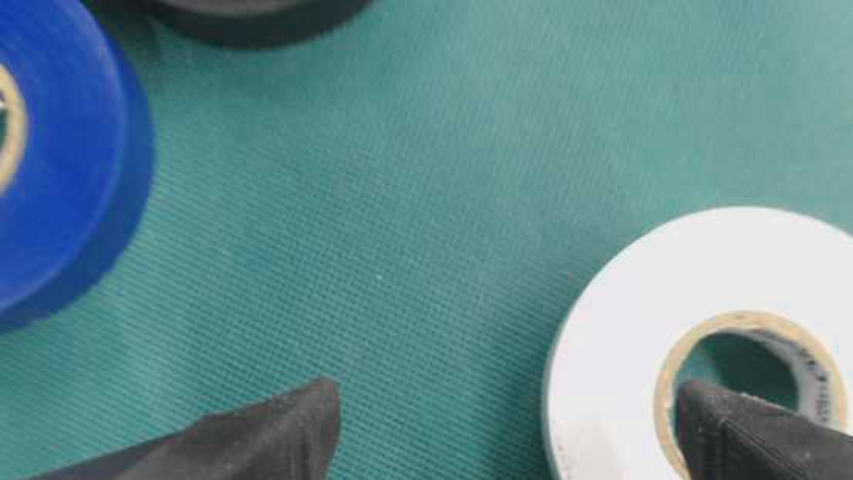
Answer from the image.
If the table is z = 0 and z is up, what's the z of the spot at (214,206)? It's 0.0 in up.
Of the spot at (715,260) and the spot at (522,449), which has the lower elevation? It's the spot at (522,449).
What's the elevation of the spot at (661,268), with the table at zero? Its height is 1.4 in.
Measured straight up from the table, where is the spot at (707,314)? It's 1.4 in up.
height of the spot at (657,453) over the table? Its height is 1.3 in.
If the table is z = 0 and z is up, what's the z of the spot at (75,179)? It's 0.7 in up.
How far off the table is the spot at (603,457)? It's 1.3 in up.
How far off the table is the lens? The camera is at 8.0 in.
